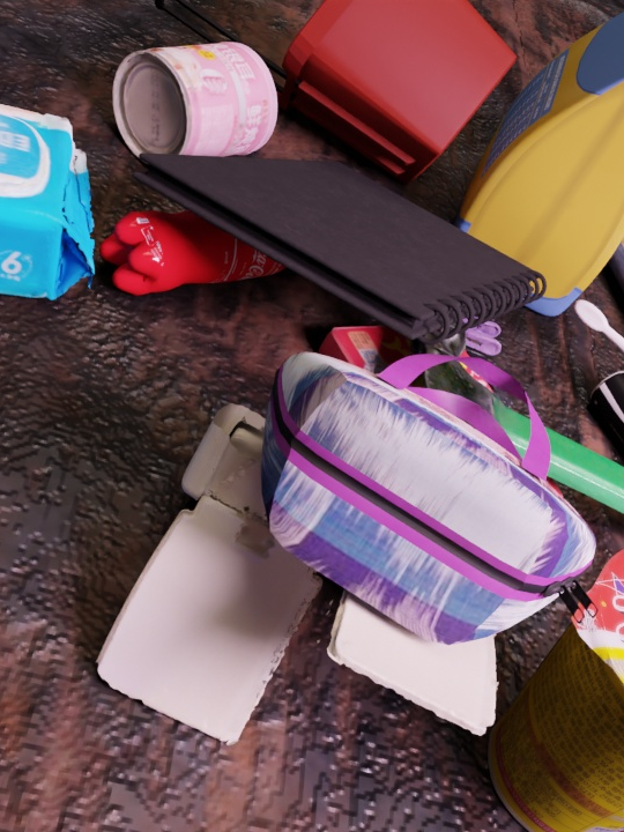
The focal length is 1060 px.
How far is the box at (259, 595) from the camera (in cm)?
43.5
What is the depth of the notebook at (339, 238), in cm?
59.5
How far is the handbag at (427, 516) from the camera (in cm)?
42.9
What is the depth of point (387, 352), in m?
0.574
